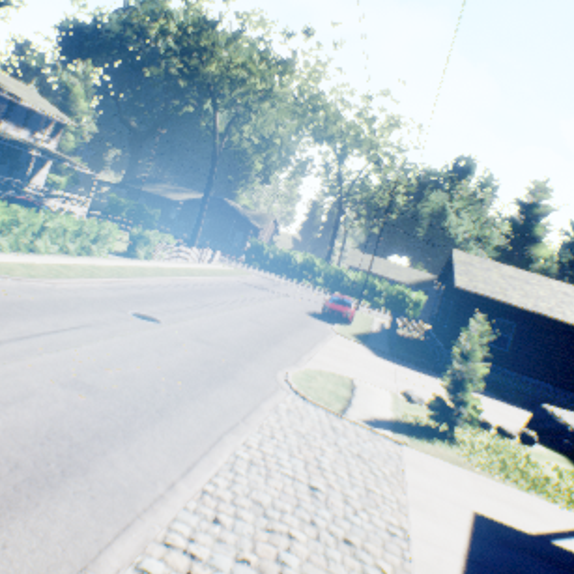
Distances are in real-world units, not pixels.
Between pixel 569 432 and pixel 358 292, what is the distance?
45014 mm

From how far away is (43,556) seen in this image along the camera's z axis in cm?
678

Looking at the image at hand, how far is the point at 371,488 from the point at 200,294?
65.7 ft

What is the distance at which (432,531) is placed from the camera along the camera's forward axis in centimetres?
1123

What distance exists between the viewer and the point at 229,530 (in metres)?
8.67

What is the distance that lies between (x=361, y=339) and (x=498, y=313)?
746 centimetres

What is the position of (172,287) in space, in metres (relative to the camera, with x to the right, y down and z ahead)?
(-5.76, -0.20, 30.24)

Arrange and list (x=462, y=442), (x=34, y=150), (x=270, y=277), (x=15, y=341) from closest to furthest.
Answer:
(x=15, y=341) → (x=462, y=442) → (x=34, y=150) → (x=270, y=277)

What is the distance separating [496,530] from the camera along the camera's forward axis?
12.4 m

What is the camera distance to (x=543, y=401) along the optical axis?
34.6 meters

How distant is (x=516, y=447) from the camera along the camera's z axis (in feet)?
66.8

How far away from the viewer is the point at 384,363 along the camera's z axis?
2842cm

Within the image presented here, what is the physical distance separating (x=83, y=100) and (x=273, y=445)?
2896 inches

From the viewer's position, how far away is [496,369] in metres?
33.6

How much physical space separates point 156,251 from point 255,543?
103ft

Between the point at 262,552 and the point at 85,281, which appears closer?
the point at 262,552

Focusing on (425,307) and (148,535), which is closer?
(148,535)

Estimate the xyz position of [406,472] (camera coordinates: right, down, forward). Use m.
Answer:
(2.57, 3.86, 13.97)

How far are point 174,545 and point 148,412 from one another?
4390mm

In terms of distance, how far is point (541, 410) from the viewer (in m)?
23.0

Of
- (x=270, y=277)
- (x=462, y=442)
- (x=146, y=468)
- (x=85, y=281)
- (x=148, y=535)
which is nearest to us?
(x=148, y=535)

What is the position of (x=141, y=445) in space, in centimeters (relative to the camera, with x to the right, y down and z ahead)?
(-242, 251, 1033)

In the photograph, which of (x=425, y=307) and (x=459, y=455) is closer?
(x=459, y=455)
